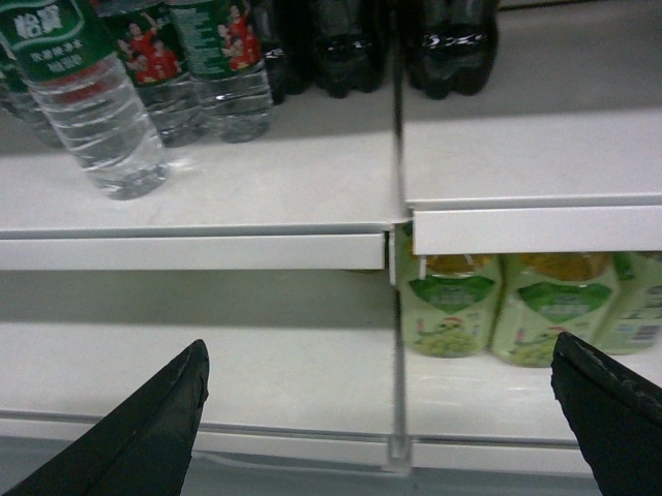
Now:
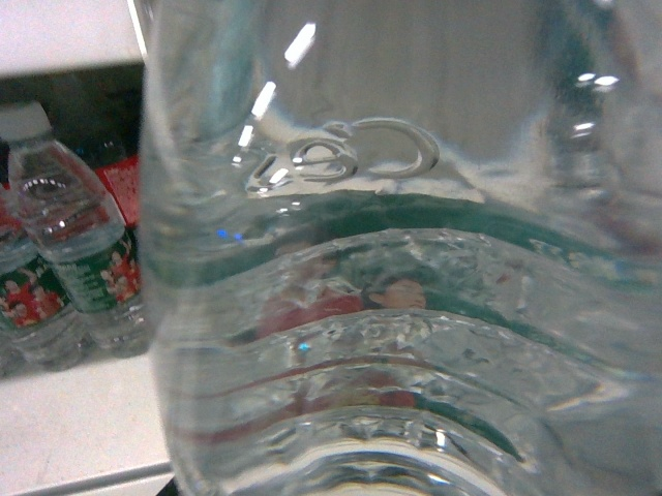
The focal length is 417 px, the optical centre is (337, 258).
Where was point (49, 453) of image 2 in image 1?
[161, 203]
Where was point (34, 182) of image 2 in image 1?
out of view
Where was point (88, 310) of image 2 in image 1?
[203, 74]
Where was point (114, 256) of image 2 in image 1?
[233, 11]
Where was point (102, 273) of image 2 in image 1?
[220, 28]
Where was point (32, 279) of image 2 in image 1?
[154, 29]
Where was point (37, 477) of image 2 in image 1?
[149, 219]
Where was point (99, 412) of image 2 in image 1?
[207, 181]
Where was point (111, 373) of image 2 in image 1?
[219, 153]
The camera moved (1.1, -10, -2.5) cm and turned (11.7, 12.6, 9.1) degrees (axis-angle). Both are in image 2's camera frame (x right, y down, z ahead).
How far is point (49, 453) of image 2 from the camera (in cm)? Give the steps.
In image 1: (161, 203)
Lens distortion: small
With the camera's turn undone = (161, 203) rotated by (-11.7, -12.6, -9.1) degrees = (39, 327)
Parallax in y = 327 - 453 = -126 px
Pixels from centre = 327 - 258 = 69 px
Depth = (focal length · move down - pixels from centre · move ahead) / parallax = (417 · (-10) - 69 · (-2.5)) / (-126) = (-4170 - (-172.5)) / (-126) = -3997.5 / (-126) = 31.7 cm
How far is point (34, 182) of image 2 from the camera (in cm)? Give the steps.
In image 1: out of view, so can't triangulate
Estimated depth ≈ 29.4 cm
